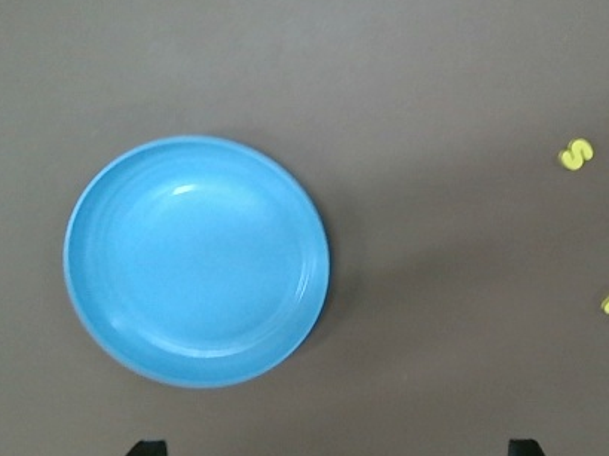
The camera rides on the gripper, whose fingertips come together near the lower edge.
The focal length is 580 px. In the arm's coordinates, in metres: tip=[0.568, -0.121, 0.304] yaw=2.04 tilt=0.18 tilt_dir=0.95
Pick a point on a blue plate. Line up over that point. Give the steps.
Blue plate: at (198, 245)
Where the gripper would land: (331, 219)
Offset right in the image ≈ -0.105 m
Offset up in the image ≈ -0.016 m
Image right, in the arm's axes = (cos(yaw), sin(yaw)) = (cos(2.04), sin(2.04)) = (-0.452, 0.892)
Image up, in the arm's axes = (-sin(yaw), cos(yaw)) = (-0.892, -0.452)
Move = offset right · image right + offset up · image up = -0.105 · (-0.452, 0.892) + (-0.016) · (-0.892, -0.452) = (0.062, -0.086) m
Goal = tip + move = (0.568, -0.121) + (0.062, -0.086) = (0.630, -0.207) m
Length of the move = √(0.062² + (-0.086)²) = 0.106 m
Lined up already (within 0.02 m)? 0.106 ≥ 0.02, so no
